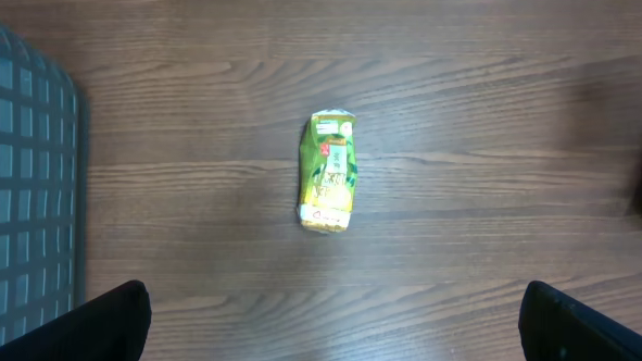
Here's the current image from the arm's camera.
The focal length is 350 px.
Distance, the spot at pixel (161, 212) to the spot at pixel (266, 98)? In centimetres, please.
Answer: 18.8 cm
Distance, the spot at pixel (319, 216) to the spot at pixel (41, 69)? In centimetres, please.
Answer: 31.4 cm
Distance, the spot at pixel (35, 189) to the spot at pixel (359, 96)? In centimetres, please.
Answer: 35.4 cm
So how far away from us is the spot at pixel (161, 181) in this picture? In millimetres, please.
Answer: 430 mm
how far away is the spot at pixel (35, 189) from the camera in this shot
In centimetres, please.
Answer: 33.7 cm
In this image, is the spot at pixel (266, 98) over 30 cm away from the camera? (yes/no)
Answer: yes
